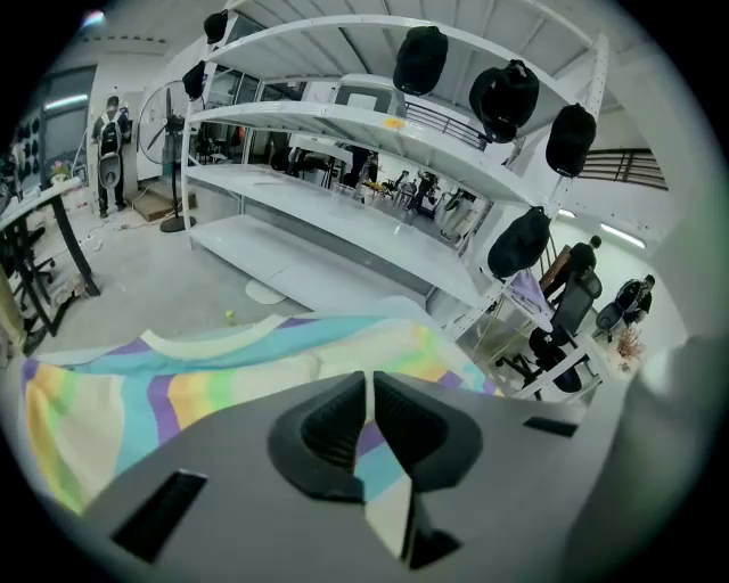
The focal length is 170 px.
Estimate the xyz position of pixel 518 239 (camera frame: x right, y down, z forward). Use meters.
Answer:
(0.455, -0.151, 0.403)

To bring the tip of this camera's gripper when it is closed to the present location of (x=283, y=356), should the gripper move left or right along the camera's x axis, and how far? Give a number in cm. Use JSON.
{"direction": "left", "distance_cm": 9.0}

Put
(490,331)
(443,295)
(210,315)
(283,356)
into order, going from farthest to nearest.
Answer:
(490,331) → (443,295) → (210,315) → (283,356)

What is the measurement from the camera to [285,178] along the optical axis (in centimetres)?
99.8

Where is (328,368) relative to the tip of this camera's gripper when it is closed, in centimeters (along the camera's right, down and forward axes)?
(-4.6, 2.5, 5.0)

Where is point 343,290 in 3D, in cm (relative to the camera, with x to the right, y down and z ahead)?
(-14.5, 0.6, 106.4)

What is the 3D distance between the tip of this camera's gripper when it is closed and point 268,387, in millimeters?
99

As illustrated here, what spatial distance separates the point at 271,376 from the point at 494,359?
1796 millimetres

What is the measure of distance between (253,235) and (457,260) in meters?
1.483

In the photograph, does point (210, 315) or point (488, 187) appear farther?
point (210, 315)

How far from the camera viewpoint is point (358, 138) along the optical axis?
809 mm

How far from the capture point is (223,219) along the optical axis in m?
1.245

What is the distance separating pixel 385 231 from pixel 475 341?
1.319 m

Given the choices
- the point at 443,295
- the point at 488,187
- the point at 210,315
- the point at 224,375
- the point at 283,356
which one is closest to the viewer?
the point at 224,375

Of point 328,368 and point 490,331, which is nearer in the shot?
point 328,368

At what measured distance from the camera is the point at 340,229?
65.0 cm

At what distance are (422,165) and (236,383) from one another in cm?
120.4

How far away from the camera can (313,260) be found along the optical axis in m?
1.214

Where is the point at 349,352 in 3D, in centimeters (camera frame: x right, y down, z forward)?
(-1.9, 6.9, 18.2)

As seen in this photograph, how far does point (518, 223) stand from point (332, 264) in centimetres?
111.3

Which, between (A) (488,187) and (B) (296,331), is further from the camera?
(A) (488,187)

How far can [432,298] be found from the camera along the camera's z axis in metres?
1.262

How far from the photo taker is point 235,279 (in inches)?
39.90

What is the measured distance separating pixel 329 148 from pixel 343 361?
2.132 m

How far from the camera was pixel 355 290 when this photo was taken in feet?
3.636

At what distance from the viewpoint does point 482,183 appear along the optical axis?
0.581 meters

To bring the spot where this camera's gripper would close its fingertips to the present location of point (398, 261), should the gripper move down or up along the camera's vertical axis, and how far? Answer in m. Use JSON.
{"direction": "up", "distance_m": 0.164}
